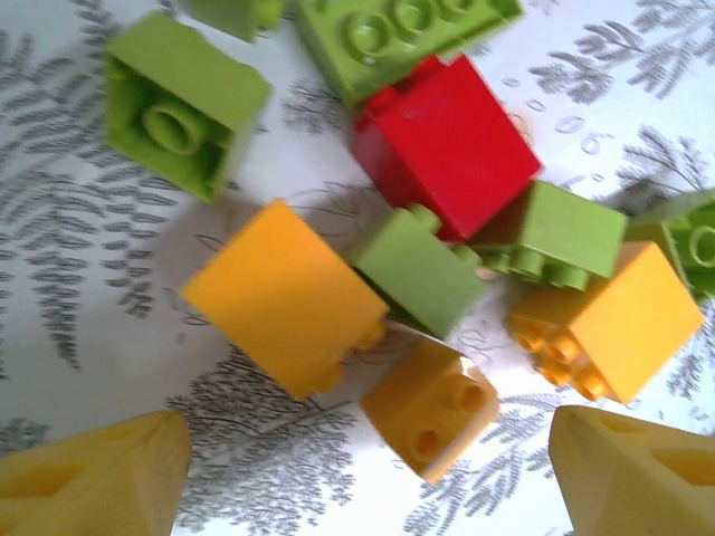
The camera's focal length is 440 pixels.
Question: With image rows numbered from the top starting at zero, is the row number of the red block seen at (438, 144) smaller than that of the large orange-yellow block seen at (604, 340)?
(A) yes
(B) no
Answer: (A) yes

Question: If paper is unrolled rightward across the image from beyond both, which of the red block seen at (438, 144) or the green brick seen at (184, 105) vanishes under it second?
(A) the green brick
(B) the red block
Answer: (B) the red block

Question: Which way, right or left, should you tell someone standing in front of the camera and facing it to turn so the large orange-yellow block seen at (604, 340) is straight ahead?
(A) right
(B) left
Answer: (B) left

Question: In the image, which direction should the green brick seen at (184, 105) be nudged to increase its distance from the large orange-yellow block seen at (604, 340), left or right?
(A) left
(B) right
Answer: (A) left

